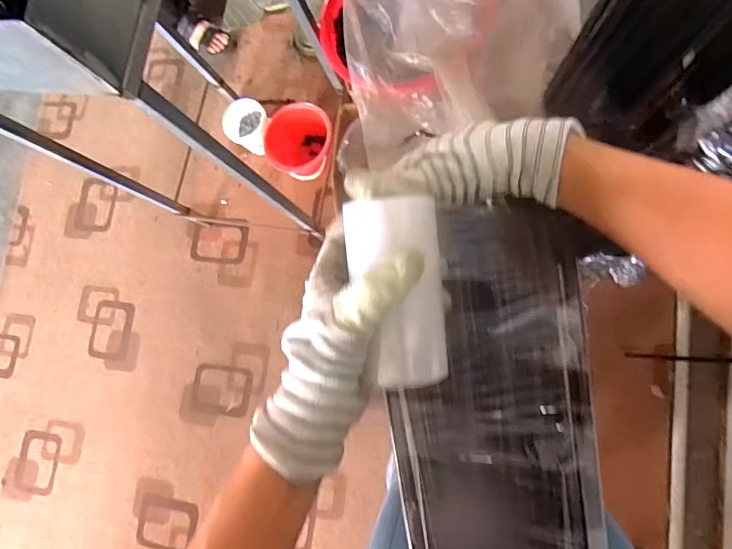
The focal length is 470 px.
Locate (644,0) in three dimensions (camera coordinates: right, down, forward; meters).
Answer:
(0.448, -0.441, 0.746)

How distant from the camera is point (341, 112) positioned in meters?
1.12

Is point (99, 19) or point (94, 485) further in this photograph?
point (94, 485)

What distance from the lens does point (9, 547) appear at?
4.170ft

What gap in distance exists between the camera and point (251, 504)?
0.25 m

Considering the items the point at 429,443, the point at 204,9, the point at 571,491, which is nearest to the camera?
the point at 571,491

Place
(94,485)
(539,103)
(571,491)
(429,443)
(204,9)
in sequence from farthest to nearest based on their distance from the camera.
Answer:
1. (204,9)
2. (94,485)
3. (539,103)
4. (429,443)
5. (571,491)

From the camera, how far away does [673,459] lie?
997mm

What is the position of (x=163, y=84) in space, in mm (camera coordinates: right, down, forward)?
(-622, -582, 1466)

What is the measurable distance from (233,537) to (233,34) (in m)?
1.46

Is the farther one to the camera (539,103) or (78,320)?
(78,320)

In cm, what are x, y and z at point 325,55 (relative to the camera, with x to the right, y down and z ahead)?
(-8.7, -47.5, 102.4)

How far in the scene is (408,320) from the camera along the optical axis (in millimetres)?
264

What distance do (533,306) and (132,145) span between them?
1420 millimetres

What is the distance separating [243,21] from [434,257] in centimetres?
136.6

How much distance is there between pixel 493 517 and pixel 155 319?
1232mm

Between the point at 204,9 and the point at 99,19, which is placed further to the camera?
the point at 204,9

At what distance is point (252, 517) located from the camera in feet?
0.81

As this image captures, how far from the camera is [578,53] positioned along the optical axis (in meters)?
0.84

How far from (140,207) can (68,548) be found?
957mm

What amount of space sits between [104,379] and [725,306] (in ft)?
4.75

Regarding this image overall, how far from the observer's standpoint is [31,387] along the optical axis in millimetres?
1330

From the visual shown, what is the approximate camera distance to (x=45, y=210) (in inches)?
56.01
